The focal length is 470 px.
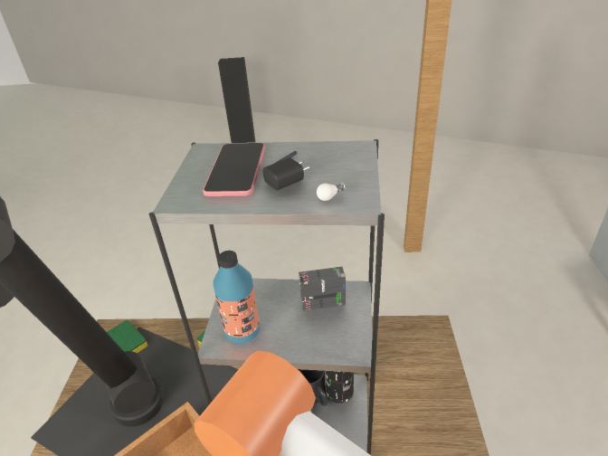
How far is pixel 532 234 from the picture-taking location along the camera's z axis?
8.393 feet

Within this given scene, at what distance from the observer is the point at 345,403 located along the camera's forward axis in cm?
106.9

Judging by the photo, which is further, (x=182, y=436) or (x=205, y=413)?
(x=182, y=436)

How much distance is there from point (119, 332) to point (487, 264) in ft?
5.974

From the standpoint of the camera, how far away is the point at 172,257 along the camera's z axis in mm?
2571

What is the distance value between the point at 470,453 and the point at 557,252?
1.763 meters

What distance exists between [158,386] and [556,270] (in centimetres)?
200.9

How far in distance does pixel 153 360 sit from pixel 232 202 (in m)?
0.754

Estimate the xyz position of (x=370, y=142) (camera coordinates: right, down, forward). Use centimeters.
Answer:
(10.5, -13.6, 74.7)

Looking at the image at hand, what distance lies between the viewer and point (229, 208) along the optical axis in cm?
62.1

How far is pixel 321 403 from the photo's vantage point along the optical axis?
3.423ft

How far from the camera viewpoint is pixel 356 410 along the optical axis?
3.457 feet

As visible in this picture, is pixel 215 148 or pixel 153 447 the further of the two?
pixel 153 447

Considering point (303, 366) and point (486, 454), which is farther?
point (486, 454)

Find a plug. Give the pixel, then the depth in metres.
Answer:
[283, 173], 0.639 metres

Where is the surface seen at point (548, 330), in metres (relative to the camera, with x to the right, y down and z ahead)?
(1.043, 0.438, 2.044)

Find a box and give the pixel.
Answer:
[322, 288]

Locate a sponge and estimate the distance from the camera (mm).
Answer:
(128,337), 1243 mm

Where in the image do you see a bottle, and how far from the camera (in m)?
(236, 299), 0.765 m

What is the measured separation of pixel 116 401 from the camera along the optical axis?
99.4 centimetres

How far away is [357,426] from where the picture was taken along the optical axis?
1.023 metres
